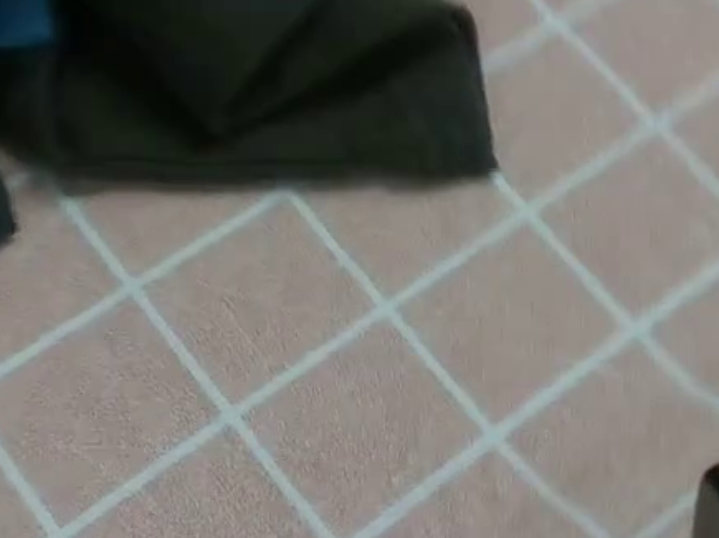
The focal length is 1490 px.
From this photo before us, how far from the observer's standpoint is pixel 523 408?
0.364 m

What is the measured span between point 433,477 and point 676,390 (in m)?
0.067

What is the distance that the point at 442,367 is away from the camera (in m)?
0.364

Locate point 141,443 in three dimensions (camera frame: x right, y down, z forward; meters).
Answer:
(-0.049, 0.040, 0.337)

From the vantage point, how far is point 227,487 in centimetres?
33.8

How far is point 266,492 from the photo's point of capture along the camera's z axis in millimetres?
340

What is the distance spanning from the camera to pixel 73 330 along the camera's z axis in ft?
1.131

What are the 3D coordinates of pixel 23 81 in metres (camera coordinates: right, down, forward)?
(-0.081, -0.045, 0.353)

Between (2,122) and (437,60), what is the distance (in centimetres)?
11.5

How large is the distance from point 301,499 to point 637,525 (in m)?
0.079

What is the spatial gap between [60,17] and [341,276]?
9.6 cm

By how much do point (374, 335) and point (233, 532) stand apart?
2.38 inches

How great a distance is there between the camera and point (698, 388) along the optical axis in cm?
37.6

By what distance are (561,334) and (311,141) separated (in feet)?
0.258

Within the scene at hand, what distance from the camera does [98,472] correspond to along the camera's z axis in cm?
33.2

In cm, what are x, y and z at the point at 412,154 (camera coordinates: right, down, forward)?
(1.4, -3.0, 38.4)

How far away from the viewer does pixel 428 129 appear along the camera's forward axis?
386 millimetres

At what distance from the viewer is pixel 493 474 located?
0.355 meters
